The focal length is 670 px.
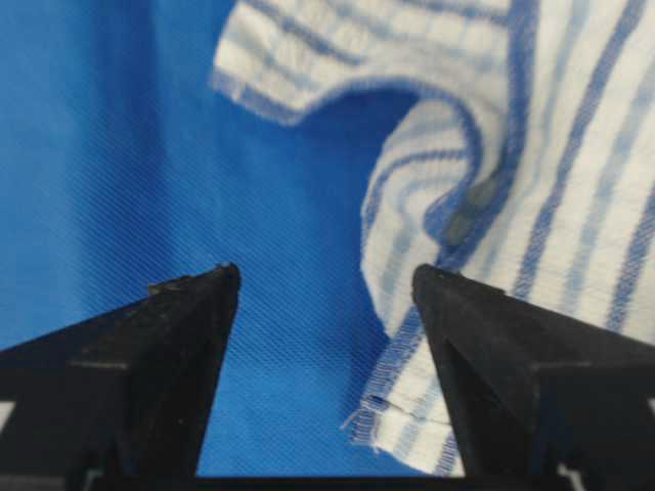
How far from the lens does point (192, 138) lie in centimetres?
19.5

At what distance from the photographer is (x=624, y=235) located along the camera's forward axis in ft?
0.615

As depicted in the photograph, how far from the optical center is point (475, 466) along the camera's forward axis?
12.3cm

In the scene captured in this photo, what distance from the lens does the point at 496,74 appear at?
19.5 cm

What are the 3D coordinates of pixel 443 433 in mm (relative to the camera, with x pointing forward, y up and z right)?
(195, -52, 35)

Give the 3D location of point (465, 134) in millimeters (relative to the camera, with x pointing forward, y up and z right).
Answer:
(186, 34, 40)

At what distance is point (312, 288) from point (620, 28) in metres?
0.116

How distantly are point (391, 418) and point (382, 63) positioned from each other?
0.342ft

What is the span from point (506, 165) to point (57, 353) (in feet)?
0.480

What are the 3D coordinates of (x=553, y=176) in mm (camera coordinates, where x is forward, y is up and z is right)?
(195, 23, 67)

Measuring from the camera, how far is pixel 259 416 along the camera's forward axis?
198 millimetres

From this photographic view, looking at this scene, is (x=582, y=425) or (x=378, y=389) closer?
(x=582, y=425)

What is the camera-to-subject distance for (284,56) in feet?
0.633

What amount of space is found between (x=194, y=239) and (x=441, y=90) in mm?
83

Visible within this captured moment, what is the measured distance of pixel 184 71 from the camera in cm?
19.4

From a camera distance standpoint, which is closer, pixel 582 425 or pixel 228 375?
pixel 582 425

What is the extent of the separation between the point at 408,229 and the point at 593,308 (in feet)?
0.186

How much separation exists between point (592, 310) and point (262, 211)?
0.099m

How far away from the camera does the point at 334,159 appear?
19.7 cm

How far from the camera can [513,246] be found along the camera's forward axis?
194 mm
